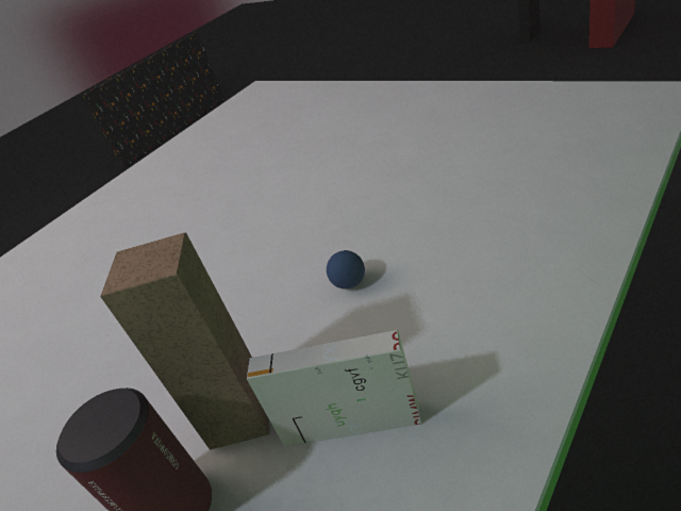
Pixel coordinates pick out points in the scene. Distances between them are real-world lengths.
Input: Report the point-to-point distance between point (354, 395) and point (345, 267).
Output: 18 cm
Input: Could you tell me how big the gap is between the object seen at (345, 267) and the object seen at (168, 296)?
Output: 13 cm
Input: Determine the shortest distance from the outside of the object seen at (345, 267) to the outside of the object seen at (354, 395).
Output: 15 cm
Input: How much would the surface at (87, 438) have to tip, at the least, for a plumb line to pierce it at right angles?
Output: 0 degrees
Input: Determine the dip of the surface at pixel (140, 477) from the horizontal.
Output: 90 degrees
